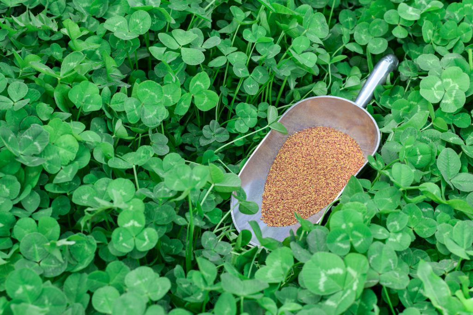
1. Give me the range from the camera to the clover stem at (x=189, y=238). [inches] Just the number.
21.4
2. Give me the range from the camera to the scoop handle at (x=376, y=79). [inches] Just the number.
26.1
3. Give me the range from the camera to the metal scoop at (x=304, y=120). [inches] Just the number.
26.1
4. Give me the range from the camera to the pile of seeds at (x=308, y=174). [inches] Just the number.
24.8
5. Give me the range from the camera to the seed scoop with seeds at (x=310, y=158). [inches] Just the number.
25.2
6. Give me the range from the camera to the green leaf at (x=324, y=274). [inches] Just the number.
18.9
